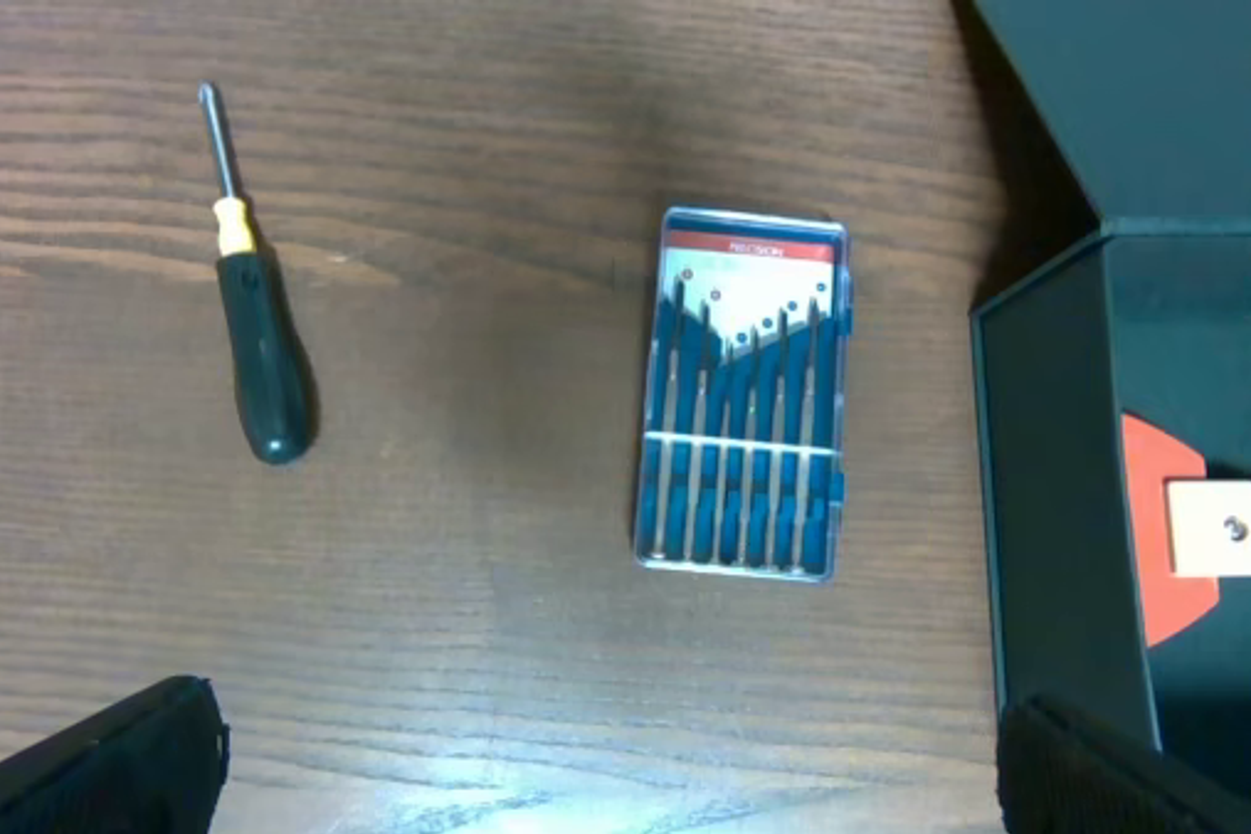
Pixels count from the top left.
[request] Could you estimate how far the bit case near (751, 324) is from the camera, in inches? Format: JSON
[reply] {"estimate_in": 11.8}
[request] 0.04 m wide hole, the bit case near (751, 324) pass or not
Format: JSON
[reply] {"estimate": false}
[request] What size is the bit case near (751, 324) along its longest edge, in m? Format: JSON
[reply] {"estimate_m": 0.136}
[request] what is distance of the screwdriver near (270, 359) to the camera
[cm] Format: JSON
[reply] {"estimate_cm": 27.7}
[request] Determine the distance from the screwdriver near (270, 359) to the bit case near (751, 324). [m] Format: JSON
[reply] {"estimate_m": 0.172}
